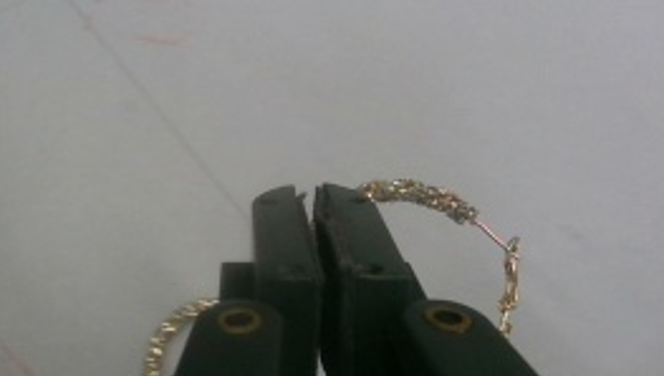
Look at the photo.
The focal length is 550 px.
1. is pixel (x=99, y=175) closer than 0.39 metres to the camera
Yes
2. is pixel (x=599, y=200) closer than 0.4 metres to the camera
Yes
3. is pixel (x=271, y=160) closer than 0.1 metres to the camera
No
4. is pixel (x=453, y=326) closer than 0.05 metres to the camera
No
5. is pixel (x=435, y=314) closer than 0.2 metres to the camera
Yes
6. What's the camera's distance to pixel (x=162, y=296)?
Measured from the camera, pixel (x=162, y=296) is 0.17 metres away.
